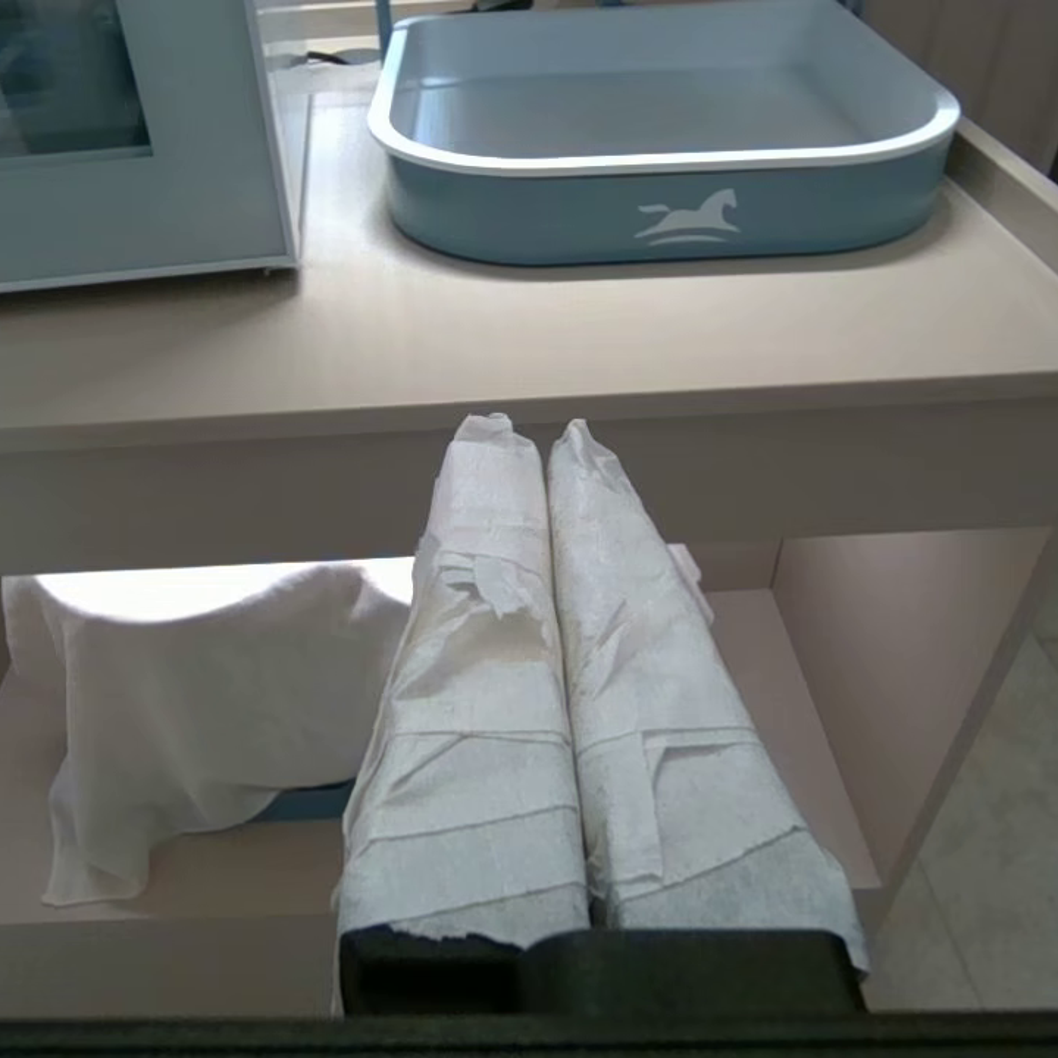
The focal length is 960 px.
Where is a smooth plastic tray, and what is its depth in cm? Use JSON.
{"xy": [659, 199], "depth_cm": 50.9}
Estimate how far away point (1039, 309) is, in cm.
47.5
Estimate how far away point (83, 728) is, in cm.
74.9
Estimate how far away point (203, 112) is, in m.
0.47
